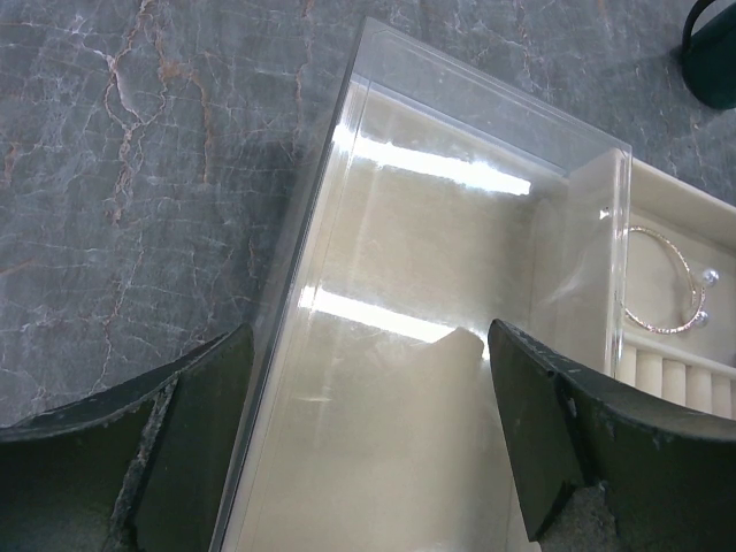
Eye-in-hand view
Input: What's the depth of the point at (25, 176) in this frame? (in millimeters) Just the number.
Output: 207
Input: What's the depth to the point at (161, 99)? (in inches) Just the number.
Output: 9.4
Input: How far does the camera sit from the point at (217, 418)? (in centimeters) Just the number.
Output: 11.6
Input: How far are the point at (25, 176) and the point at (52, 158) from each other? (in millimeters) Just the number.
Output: 14
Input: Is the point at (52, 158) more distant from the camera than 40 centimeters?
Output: no
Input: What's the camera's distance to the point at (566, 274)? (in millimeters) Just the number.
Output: 229
